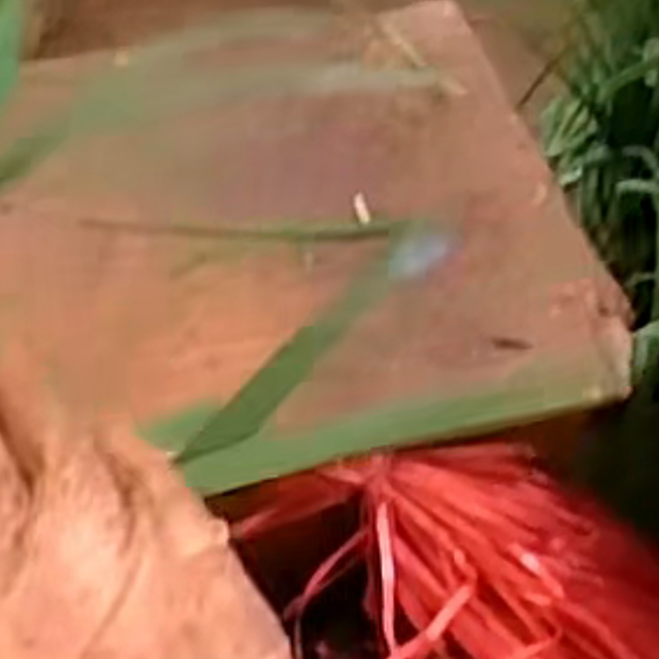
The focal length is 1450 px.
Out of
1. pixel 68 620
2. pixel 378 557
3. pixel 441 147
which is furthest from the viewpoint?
pixel 441 147

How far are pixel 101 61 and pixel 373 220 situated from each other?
0.202m

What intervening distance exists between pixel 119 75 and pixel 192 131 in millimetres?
63

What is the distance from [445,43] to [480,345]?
0.221 meters

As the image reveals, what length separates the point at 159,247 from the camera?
0.776m

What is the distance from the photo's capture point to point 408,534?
2.366 ft

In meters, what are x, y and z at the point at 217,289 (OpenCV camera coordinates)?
(-0.059, -0.021, 0.762)

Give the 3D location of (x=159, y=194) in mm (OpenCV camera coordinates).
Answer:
(-94, -74, 799)

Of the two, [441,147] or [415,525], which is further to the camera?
[441,147]

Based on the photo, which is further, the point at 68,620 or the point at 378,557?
the point at 378,557

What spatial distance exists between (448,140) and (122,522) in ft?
2.127

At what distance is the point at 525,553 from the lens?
730 millimetres

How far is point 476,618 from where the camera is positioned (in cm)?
70.4

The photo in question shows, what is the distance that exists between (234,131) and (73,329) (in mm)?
167

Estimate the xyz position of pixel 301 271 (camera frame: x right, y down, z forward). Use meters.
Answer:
(-0.015, -0.031, 0.774)

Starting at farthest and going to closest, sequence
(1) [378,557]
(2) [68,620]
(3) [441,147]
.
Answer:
(3) [441,147], (1) [378,557], (2) [68,620]

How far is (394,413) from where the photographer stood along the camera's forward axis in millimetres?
721

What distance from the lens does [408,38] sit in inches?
35.04

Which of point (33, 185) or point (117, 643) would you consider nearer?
point (117, 643)

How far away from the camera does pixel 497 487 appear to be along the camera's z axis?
0.752 meters

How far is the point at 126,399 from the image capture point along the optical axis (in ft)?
2.325

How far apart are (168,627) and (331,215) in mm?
608

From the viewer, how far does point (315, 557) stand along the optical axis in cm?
73.5
